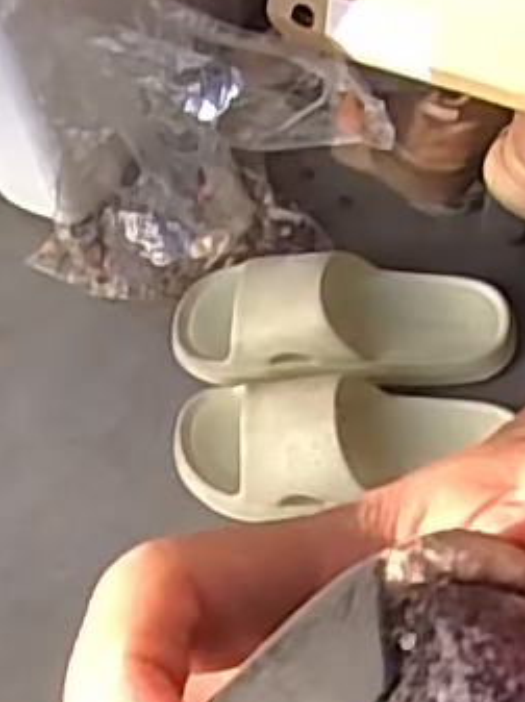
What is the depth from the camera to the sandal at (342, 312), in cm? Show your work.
Edge pixels: (173, 316), (514, 320)
Actual span across the line of sight ≈ 26.4 cm
Apparent span = √((514 − 173)² + (320 − 316)²) = 341 px
Focal length ≈ 1170 px
Distance from the camera = focal length × actual span ÷ apparent span = 1170 × 26.4 ÷ 341 = 90.6 cm
